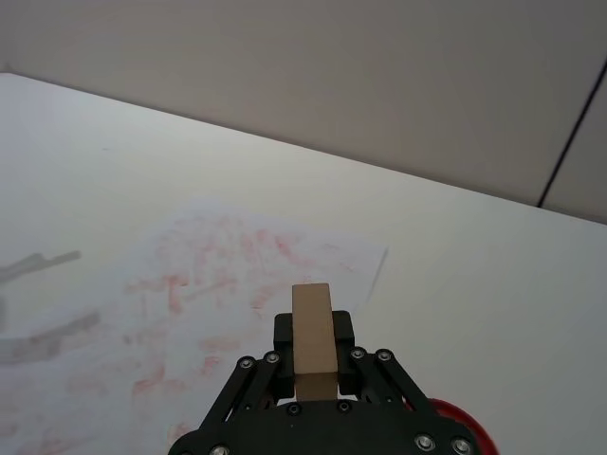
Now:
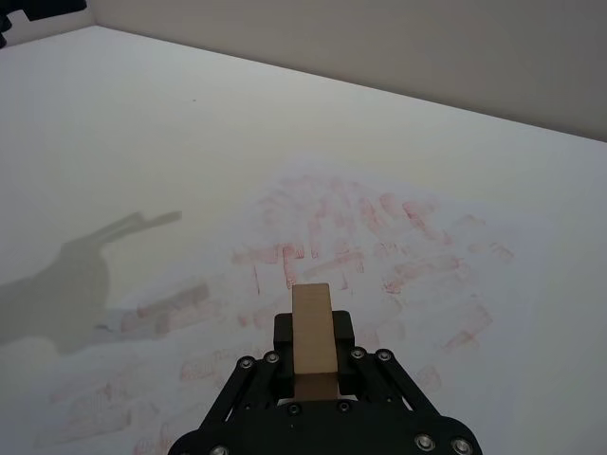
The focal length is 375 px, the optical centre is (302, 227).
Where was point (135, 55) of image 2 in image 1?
[48, 104]
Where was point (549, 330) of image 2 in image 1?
[372, 328]
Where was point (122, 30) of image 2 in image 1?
[36, 79]
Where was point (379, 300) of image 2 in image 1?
[245, 314]
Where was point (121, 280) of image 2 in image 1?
[18, 313]
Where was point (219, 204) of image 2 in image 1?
[118, 243]
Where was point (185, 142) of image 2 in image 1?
[91, 188]
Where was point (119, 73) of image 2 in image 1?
[29, 122]
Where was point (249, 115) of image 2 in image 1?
[154, 163]
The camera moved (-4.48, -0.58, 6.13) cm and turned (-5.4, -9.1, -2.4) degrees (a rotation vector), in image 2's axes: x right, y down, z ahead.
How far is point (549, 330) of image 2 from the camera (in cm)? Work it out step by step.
In image 1: (372, 328)
Lens distortion: small
Corrected for the turn = (372, 328) rotated by (5.4, 9.1, 2.4) degrees = (430, 298)
Shift in x = 430 - 549 = -119 px
Pixels from centre = 430 - 302 = 128 px
Depth = (focal length * move right - pixels from centre * move ahead) / shift = (375 * (-4.48) - 128 * 6.13) / (-119) = (-1680 - 784.64) / (-119) = -2464.64 / (-119) = 20.7 cm
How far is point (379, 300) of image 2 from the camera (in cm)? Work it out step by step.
In image 1: (245, 314)
Lens distortion: small
Corrected for the turn = (245, 314) rotated by (5.4, 9.1, 2.4) degrees = (303, 275)
Shift in x = 303 - 379 = -76 px
Pixels from centre = 303 - 302 = 1 px
Depth = (focal length * move right - pixels from centre * move ahead) / shift = (375 * (-4.48) - 1 * 6.13) / (-76) = (-1680 - 6.13) / (-76) = -1686.13 / (-76) = 22.2 cm
